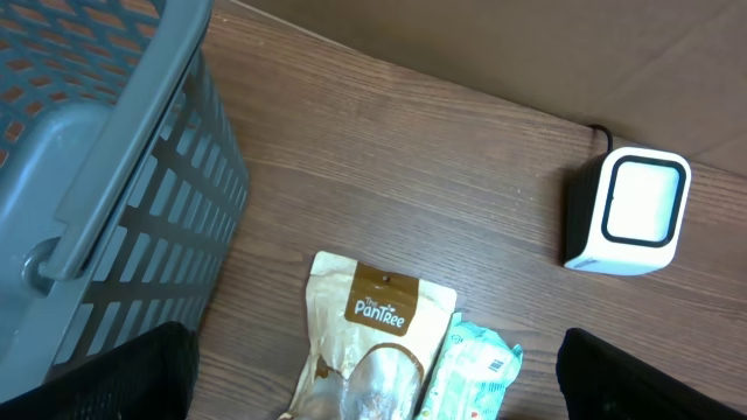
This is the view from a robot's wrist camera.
What's the gripper-frame vertical offset between the gripper's line and the grey basket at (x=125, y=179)?
Answer: Up 1.8 centimeters
Say whether the arm needs to shift left or right to align with the grey basket.
1) right 2) left
Answer: 2)
Which direction and how far sideways to align the fingertips with the PanTree snack bag at (x=379, y=310)?
Answer: Right 0.5 centimeters
